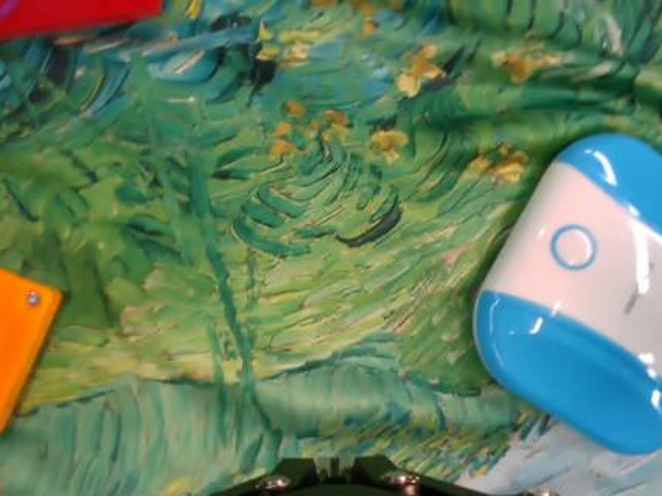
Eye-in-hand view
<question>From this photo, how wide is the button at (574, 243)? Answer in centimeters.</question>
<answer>2.5 centimeters.</answer>
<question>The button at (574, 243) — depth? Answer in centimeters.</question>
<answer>40.2 centimeters.</answer>
